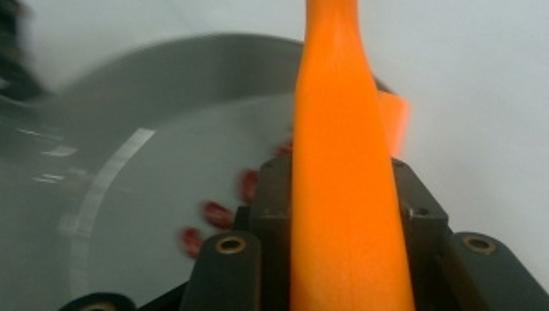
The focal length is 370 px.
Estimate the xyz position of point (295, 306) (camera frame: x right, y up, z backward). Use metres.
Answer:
(0.004, -0.029, -0.069)

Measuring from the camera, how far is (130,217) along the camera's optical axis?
0.175 metres

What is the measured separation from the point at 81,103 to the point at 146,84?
0.031m

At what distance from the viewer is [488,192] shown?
150mm

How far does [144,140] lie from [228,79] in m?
0.055

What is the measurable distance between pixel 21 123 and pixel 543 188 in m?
0.231

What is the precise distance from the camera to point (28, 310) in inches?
6.09

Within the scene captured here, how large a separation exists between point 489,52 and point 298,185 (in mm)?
170

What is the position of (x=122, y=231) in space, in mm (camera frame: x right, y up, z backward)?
(-68, -34, -171)

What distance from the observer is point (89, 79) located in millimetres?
184

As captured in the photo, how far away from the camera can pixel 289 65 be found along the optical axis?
200 mm

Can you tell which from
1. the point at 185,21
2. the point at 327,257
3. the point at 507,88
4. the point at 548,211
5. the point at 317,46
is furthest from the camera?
the point at 185,21

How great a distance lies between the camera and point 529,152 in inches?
6.17

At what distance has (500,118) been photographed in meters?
0.169

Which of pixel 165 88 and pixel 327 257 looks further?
pixel 165 88

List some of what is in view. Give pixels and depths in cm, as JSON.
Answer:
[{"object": "spatula", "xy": [344, 217], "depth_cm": 7.5}]

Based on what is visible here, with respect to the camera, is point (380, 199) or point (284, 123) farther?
point (284, 123)

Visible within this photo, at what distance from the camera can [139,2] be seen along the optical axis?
10.95 inches
